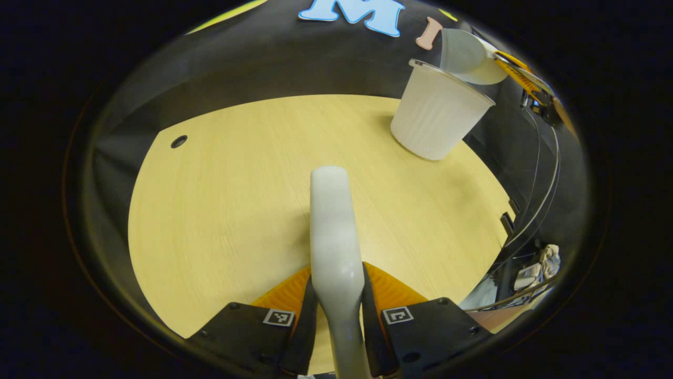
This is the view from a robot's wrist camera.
- Find the distance between point (322, 295) and the camera.
- around 0.093 metres
- What's the depth of point (305, 190) in this frame?
- around 0.211 metres
- distance from camera to the broom at (332, 221)?
- around 0.116 metres
